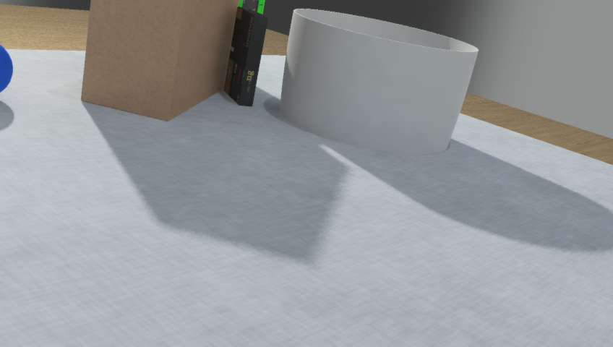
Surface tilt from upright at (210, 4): 0°
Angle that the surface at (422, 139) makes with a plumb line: 5°
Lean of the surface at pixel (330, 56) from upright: 1°
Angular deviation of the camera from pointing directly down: 72°
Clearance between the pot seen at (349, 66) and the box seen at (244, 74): 2.3 cm
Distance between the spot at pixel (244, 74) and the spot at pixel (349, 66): 12.1 cm
